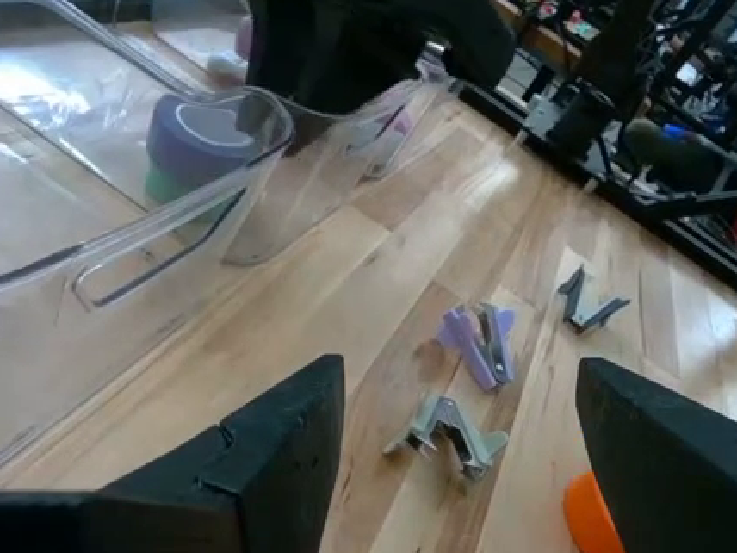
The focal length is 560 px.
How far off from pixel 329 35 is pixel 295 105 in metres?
0.036

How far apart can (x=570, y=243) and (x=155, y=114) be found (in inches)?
15.94

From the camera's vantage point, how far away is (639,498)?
3.13 inches

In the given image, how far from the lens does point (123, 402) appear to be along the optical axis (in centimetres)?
23.1

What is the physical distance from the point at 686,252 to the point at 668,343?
266 mm

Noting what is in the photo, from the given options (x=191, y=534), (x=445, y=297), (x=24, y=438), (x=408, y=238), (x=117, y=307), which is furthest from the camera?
(x=408, y=238)

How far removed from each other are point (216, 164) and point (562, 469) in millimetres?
250

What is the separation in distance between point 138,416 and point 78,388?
25mm

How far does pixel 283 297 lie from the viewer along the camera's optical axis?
315mm

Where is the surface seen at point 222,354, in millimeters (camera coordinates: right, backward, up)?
(-69, -270, -37)

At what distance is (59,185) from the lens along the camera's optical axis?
30.4cm

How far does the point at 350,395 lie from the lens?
0.283 metres

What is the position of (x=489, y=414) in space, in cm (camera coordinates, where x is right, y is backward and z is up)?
(7.0, -31.6, -8.0)

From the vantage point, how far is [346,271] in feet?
1.172

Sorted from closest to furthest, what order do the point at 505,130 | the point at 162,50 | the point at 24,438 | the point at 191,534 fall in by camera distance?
the point at 191,534, the point at 24,438, the point at 162,50, the point at 505,130

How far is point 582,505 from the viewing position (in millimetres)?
281

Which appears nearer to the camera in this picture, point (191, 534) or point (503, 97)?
point (191, 534)

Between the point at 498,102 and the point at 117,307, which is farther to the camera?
the point at 498,102

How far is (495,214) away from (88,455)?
0.398 m

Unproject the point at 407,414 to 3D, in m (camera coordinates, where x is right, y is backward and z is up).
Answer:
(0.021, -0.290, -0.072)

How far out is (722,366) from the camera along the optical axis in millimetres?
503

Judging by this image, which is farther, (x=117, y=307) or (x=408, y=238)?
(x=408, y=238)

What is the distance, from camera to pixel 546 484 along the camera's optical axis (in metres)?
0.293
